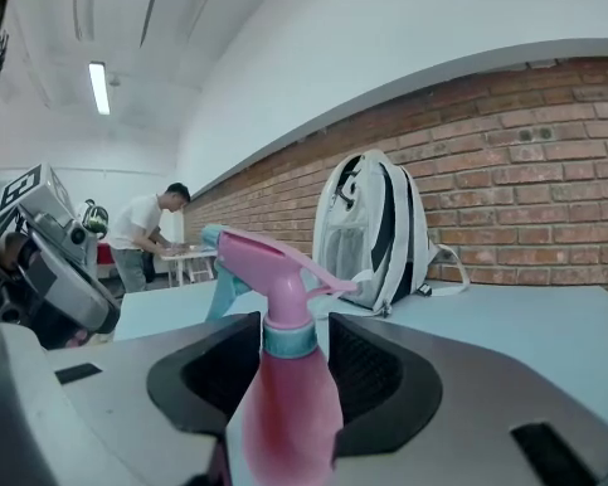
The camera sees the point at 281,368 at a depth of 100 mm.
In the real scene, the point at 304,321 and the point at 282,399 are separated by 51 mm, point to point.
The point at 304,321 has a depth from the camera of 103 mm.
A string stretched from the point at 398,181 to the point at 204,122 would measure 2327 mm.
